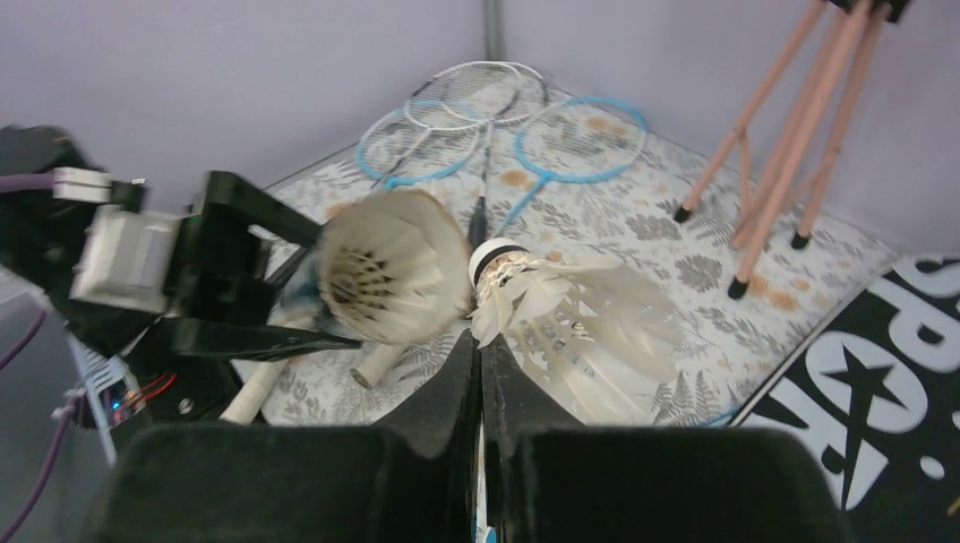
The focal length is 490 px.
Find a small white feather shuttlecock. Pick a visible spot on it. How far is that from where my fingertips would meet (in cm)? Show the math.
Where the fingertips would meet: pixel (482, 337), depth ≈ 14.9 cm
Small white feather shuttlecock: pixel (394, 249), depth ≈ 21.5 cm
Ahead = object depth - fingertip depth = 21.5 - 14.9 = 6.6 cm
Right of the fingertips ≈ -3.9 cm
Down from the fingertips ≈ -3.0 cm
Straight-line distance = √(ahead² + right² + down²) = √(6.6² + (-3.9)² + (-3.0)²) = 8.2 cm
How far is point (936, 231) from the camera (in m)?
0.585
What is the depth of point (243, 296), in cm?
33.9
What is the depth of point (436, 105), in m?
0.894
